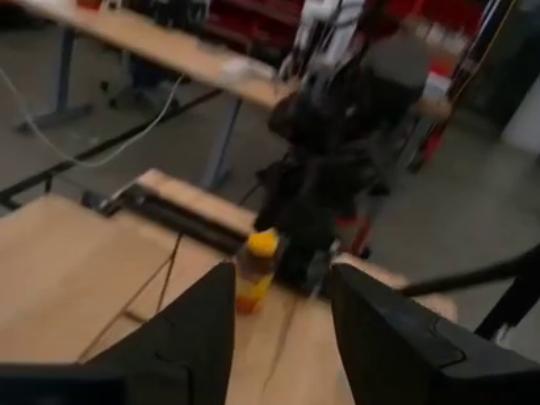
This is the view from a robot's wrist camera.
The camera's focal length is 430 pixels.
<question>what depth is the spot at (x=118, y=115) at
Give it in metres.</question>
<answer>3.29 m</answer>
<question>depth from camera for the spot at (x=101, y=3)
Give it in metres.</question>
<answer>2.82 m</answer>
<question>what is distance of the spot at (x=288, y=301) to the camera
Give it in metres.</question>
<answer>0.78 m</answer>
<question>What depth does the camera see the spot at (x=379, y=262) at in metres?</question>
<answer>2.74 m</answer>
